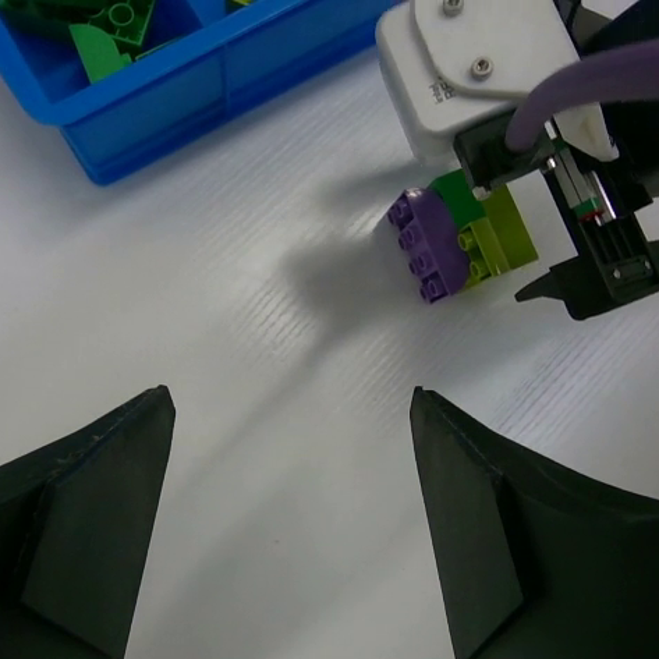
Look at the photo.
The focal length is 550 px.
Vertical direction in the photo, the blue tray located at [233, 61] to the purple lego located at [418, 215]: down.
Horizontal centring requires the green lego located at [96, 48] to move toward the right.
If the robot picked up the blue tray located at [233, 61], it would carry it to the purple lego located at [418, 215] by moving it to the right in the frame.
